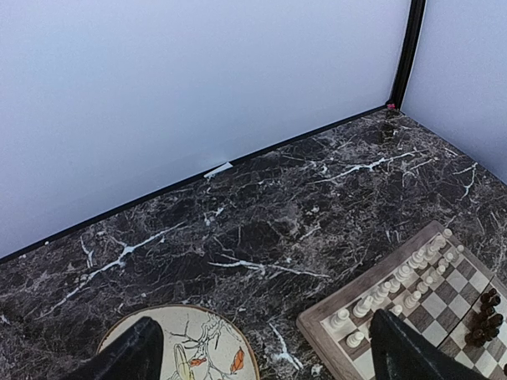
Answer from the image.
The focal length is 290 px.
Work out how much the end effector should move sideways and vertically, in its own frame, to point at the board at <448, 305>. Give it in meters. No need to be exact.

right by 0.25 m / down by 0.19 m

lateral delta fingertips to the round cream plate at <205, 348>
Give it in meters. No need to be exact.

left by 0.07 m

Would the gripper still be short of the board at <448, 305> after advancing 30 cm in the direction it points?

no

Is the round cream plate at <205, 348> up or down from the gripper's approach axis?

down

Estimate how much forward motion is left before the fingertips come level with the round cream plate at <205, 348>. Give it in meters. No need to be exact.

0.13 m

